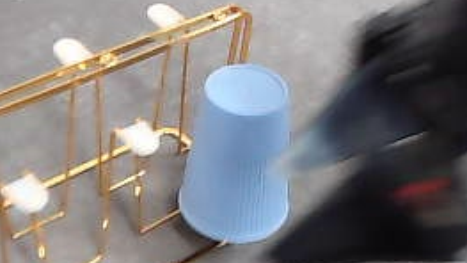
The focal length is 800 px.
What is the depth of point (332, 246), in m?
0.33
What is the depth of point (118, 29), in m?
0.81
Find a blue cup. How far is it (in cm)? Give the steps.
Location: (233, 191)
Endpoints: (233, 66), (233, 242)
Size in the image = 242 - 66 = 176 px
Real size ≈ 12.6 cm
Distance from the camera = focal length × real size / size in the image = 800 × 12.6 / 176 = 57.3 cm
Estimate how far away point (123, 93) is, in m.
0.74
